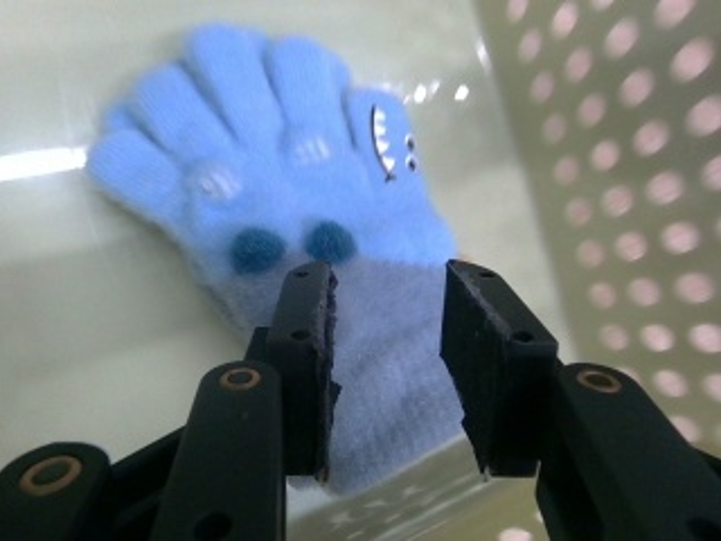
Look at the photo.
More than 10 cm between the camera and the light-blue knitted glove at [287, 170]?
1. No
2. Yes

2.

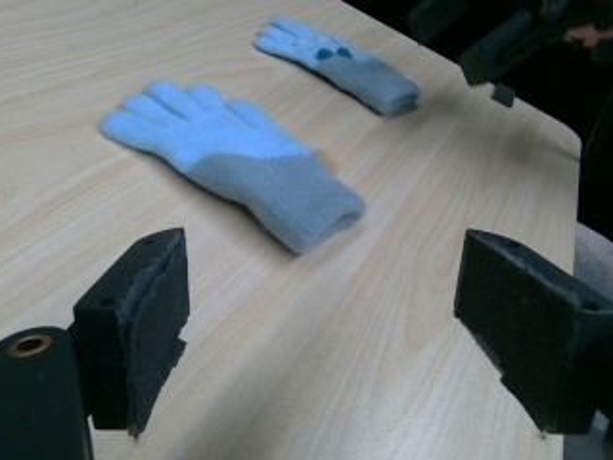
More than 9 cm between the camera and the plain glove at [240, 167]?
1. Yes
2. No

1.

